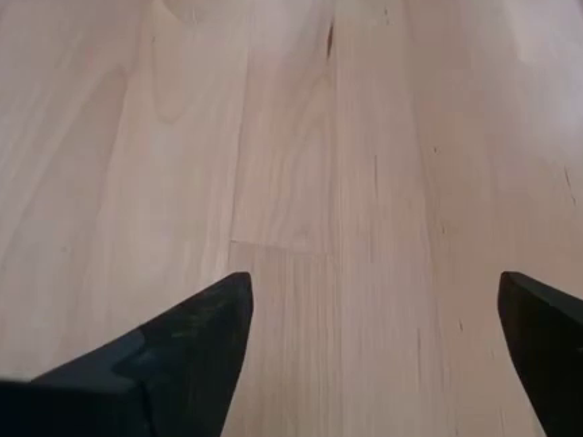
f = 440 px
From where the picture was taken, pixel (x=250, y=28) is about 222 millimeters away.
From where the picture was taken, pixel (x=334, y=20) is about 247 millimeters away.
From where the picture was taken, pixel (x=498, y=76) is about 282 millimeters away.
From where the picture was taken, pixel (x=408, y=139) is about 229 millimeters away.
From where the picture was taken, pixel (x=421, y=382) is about 176 millimeters away.
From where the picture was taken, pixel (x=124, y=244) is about 161 millimeters away.
